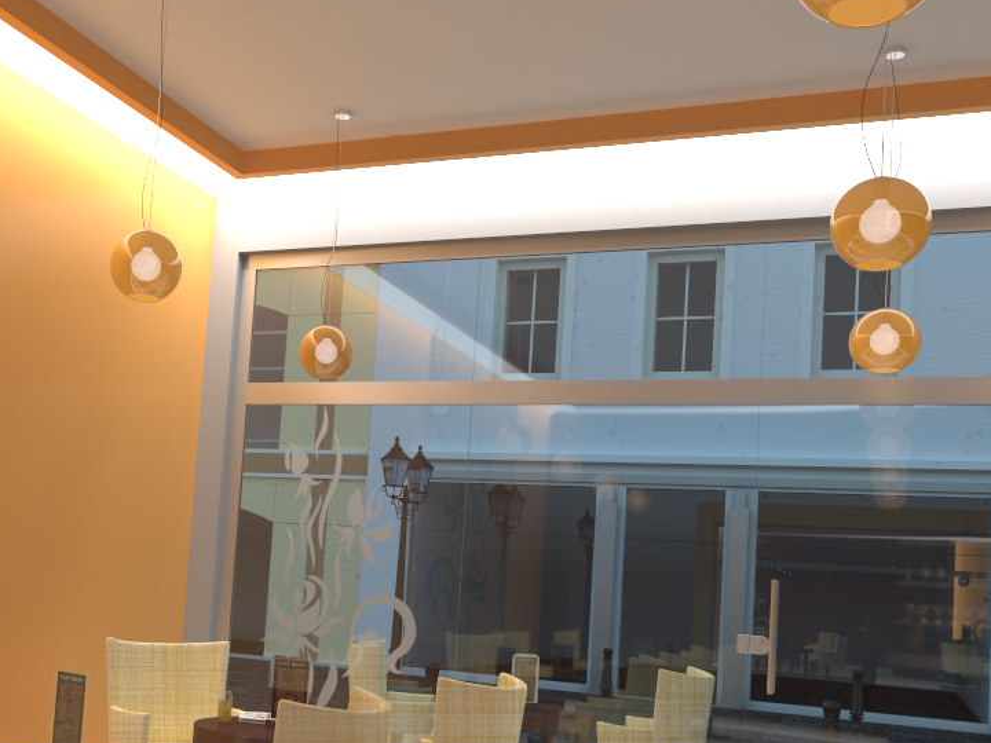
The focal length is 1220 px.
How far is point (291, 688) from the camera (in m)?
5.706
